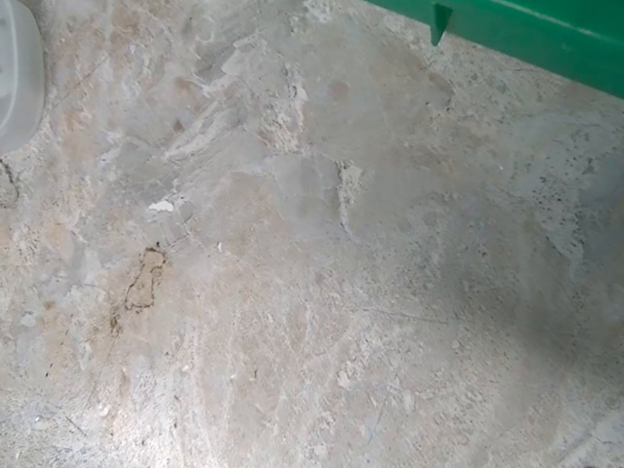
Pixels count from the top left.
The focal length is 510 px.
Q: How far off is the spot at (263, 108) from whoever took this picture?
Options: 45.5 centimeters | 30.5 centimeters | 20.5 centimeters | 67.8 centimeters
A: 20.5 centimeters
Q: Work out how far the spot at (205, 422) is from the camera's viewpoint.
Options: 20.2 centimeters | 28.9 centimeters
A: 20.2 centimeters
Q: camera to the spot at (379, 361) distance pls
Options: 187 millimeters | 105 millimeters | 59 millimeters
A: 187 millimeters
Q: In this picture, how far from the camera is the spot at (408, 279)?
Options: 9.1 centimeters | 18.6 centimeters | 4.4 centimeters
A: 18.6 centimeters
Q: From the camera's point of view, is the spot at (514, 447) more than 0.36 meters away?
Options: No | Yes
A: No
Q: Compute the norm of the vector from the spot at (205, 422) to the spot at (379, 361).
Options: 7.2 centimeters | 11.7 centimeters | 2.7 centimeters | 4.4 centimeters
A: 7.2 centimeters
